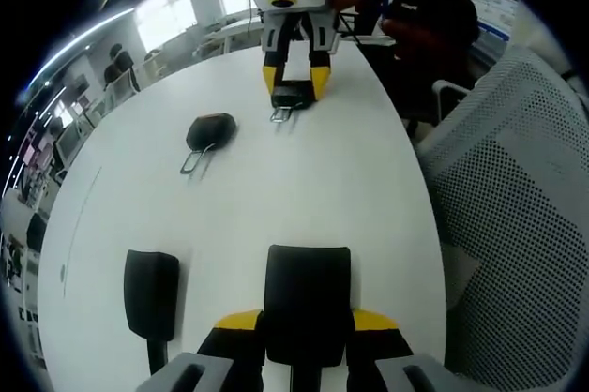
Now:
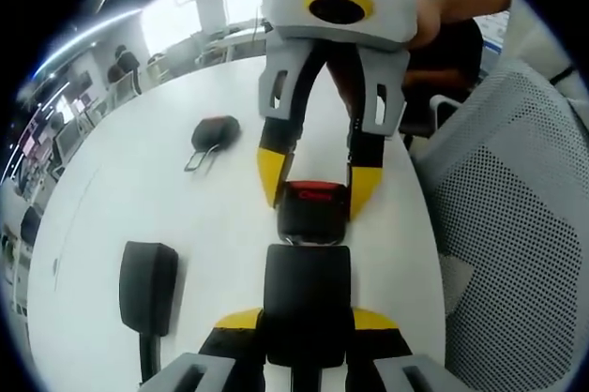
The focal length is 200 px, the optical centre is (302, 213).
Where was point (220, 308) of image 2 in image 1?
[222, 311]
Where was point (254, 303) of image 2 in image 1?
[254, 304]
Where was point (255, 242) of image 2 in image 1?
[256, 241]
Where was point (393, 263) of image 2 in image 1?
[395, 261]
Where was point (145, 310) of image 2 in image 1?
[150, 317]
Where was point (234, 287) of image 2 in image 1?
[235, 290]
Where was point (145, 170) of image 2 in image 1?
[143, 173]
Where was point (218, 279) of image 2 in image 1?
[219, 283]
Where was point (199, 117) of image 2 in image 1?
[193, 116]
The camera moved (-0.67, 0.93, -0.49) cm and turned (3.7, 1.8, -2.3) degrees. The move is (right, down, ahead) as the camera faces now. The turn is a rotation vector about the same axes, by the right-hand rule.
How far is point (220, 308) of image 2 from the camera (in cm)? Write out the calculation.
Same point in image 1: (222, 311)
Lens distortion: too large to triangulate
Depth ≈ 12.8 cm
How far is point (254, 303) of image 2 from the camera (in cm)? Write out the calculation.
Same point in image 1: (254, 304)
Lens distortion: too large to triangulate
Depth ≈ 13.0 cm
